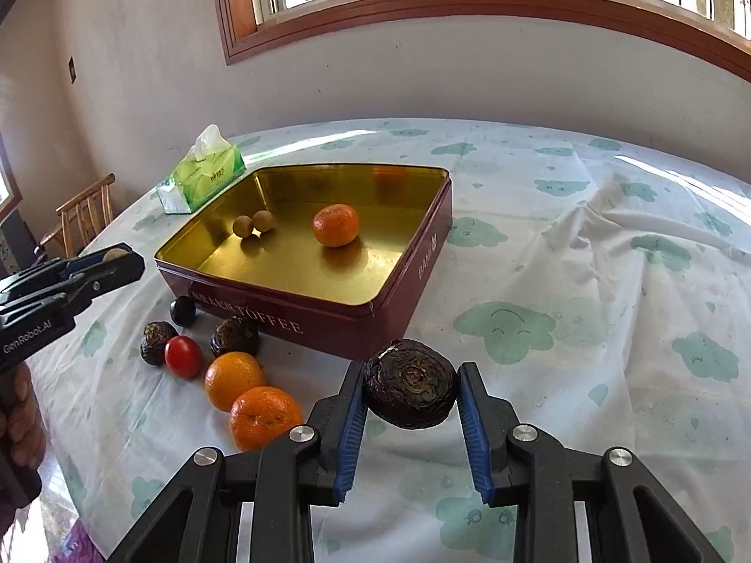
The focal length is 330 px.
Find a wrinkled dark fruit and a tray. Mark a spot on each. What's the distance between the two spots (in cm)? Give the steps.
Wrinkled dark fruit: pixel (410, 383), depth ≈ 10.6 cm
Tray: pixel (218, 266), depth ≈ 29.1 cm
Difference in the image plane ≈ 20.5 cm
Depth difference = 29.1 - 10.6 = 18.5 cm
Straight-line distance = sqrt(difference in the image plane^2 + depth difference^2) = sqrt(20.5^2 + 18.5^2) = 27.6 cm
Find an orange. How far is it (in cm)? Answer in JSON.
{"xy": [262, 414], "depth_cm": 14.2}
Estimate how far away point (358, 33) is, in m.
0.576
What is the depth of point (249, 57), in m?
0.678
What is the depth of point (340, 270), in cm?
26.8
